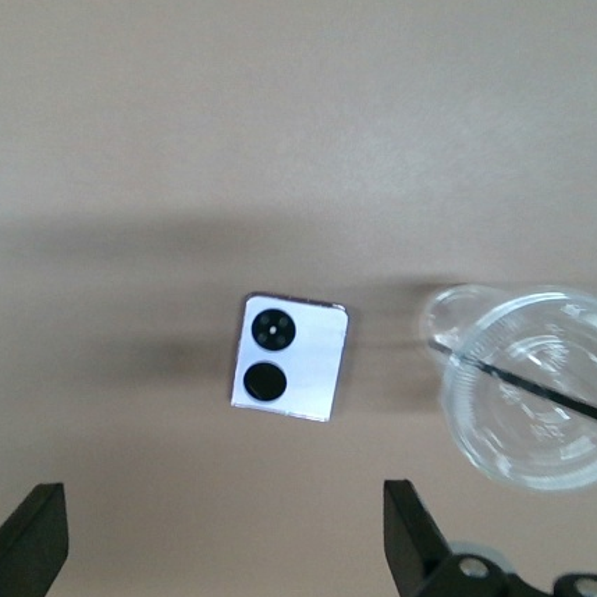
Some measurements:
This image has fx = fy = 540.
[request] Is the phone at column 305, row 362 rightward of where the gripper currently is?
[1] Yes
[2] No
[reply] 1
